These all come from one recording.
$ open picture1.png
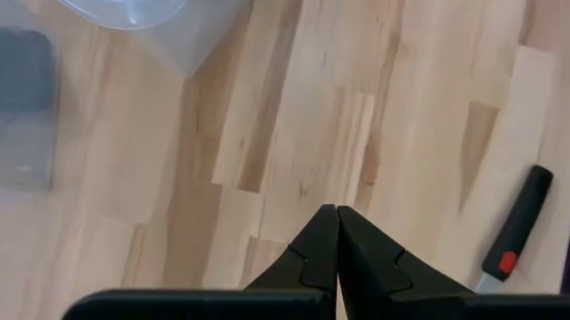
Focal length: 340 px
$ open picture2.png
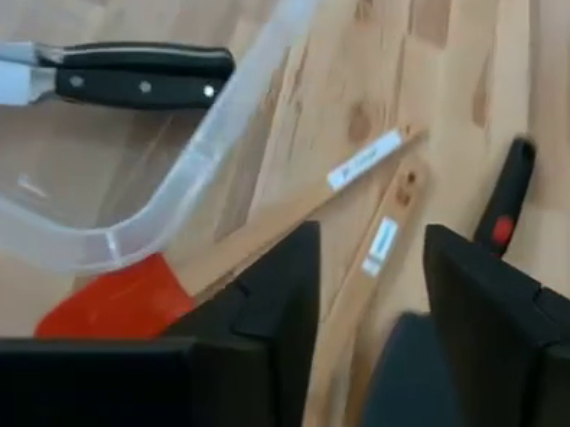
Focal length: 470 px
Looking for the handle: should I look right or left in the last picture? Left
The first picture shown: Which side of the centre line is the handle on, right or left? Right
